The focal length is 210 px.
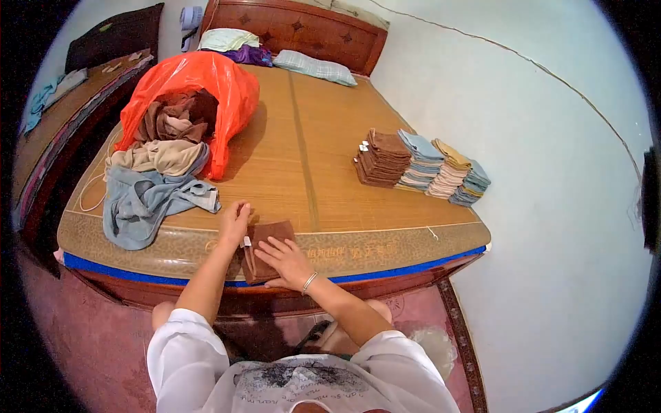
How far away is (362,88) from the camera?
1.671 meters

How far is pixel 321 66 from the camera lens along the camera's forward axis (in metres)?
1.446

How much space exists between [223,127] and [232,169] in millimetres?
152

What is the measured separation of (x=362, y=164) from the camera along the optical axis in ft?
2.558

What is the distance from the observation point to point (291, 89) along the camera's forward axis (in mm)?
1165

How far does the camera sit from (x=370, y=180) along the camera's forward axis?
0.759 meters

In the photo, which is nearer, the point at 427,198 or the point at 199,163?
the point at 199,163

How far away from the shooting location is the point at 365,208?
0.682 m

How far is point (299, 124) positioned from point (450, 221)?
0.783 metres

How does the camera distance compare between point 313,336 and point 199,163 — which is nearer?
point 199,163

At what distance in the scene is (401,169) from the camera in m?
0.756

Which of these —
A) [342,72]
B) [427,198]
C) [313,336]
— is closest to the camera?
[313,336]

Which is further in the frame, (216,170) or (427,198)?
(427,198)

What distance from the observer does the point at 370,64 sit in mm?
1847

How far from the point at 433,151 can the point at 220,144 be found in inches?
30.25

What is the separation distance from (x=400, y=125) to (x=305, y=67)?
0.856 metres

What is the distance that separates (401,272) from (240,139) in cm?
71.7

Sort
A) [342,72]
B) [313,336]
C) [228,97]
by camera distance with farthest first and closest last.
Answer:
1. [342,72]
2. [313,336]
3. [228,97]

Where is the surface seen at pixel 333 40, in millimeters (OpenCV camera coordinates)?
(-25, -1526, 1590)

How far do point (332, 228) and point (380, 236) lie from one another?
15.5 cm

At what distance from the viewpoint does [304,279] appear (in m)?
0.421

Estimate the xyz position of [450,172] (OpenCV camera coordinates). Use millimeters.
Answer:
(493, -120, 810)

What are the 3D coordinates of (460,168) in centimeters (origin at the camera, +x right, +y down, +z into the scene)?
(54.0, -13.8, 79.5)
